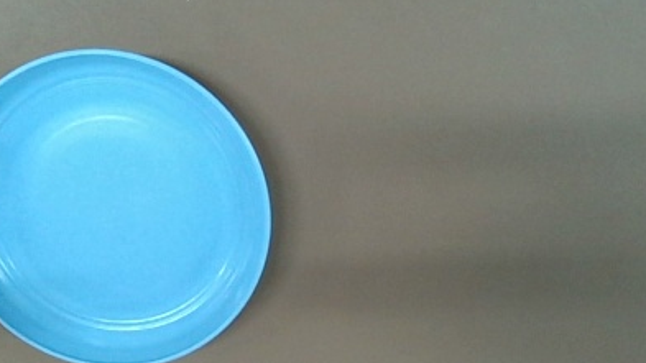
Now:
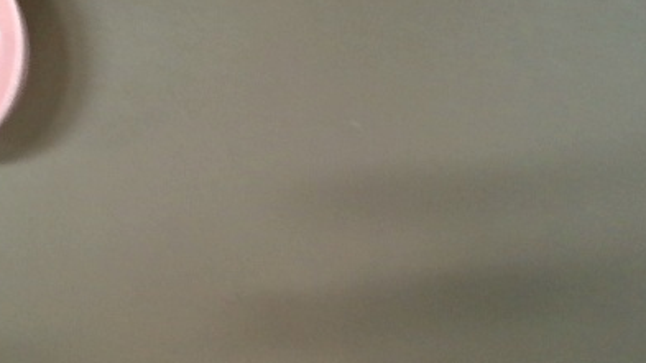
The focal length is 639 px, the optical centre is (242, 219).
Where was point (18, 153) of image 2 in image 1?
out of view
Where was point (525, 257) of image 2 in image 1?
[364, 167]
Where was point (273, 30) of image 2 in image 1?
out of view
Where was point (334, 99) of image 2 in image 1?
out of view
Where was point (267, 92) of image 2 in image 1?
out of view
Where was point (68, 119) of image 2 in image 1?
out of view
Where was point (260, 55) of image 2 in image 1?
out of view
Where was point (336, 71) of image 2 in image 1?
out of view
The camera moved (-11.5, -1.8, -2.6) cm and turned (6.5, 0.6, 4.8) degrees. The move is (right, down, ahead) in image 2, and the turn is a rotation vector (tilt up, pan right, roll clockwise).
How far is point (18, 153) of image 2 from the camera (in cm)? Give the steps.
Same point in image 1: out of view, so can't triangulate
Depth ≈ 40.9 cm
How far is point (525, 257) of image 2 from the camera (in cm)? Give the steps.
Same point in image 1: (364, 167)
Lens distortion: small
With the camera's turn undone = (364, 167) rotated by (-6.5, -0.6, -4.8) degrees = (355, 230)
Parallax in x = 355 − 525 = -170 px
Pixels from centre = 355 − 242 = 113 px
Depth = (focal length × move right − pixels from centre × move ahead) ÷ parallax = (639 × (-11.5) − 113 × (-2.6)) ÷ (-170) = (-7348.5 − (-293.8)) ÷ (-170) = -7054.7 ÷ (-170) = 41.5 cm
